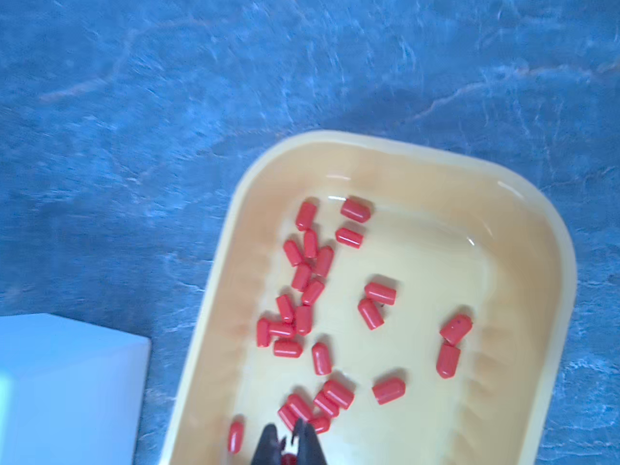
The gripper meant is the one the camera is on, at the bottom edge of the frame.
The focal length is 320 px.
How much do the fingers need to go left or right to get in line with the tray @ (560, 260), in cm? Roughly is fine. right 12
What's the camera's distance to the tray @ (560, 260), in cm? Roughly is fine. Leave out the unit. 14
